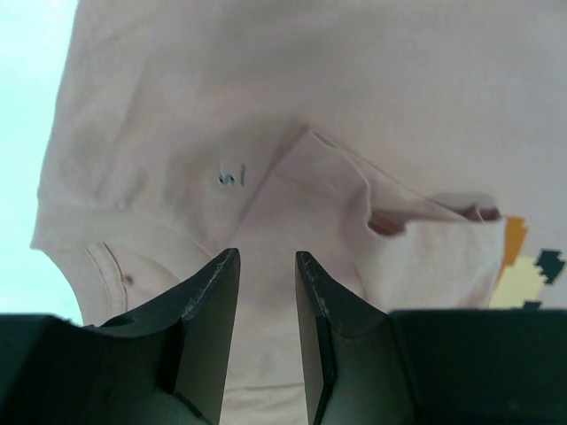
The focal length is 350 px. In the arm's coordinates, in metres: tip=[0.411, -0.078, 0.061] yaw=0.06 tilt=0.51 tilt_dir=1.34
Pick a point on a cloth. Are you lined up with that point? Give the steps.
Cloth: pixel (193, 148)
Where the gripper would land: (258, 222)
Error right in the picture ≈ -0.030 m
Error up in the picture ≈ 0.041 m
Picture right, in the arm's axes = (cos(yaw), sin(yaw)) = (cos(0.06), sin(0.06)) = (0.998, 0.060)
Picture up, in the arm's axes = (-sin(yaw), cos(yaw)) = (-0.060, 0.998)
Move = error right × picture right + error up × picture up = -0.030 × (0.998, 0.060) + 0.041 × (-0.060, 0.998) = (-0.032, 0.039) m
Goal = tip + move = (0.411, -0.078) + (-0.032, 0.039) = (0.379, -0.039) m
Distance to move = √((-0.032)² + 0.039²) = 0.050 m
Lined up (within 0.02 m)? 0.050 ≥ 0.02, so no
